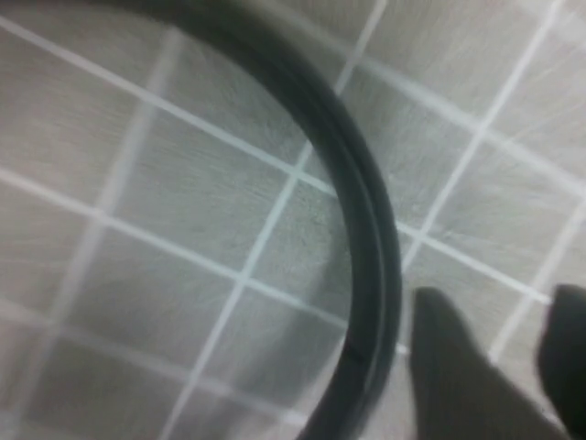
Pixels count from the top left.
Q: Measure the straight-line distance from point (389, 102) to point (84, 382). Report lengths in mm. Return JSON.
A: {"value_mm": 161}
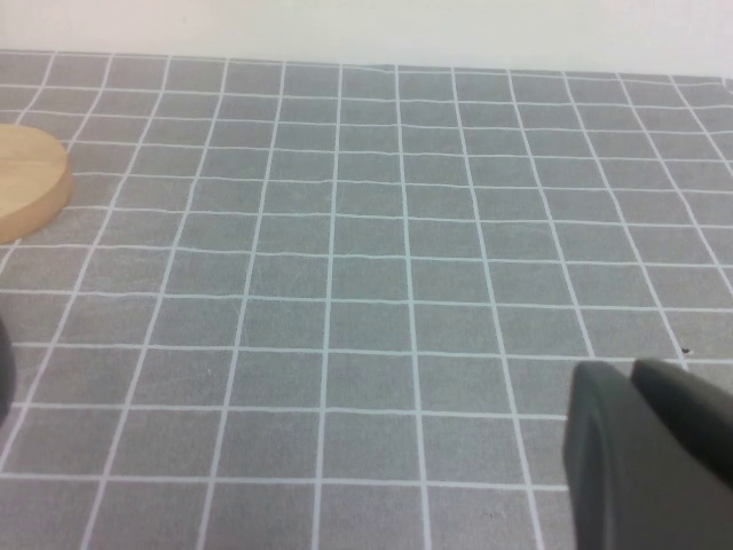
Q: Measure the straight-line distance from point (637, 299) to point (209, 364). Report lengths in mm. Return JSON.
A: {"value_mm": 218}
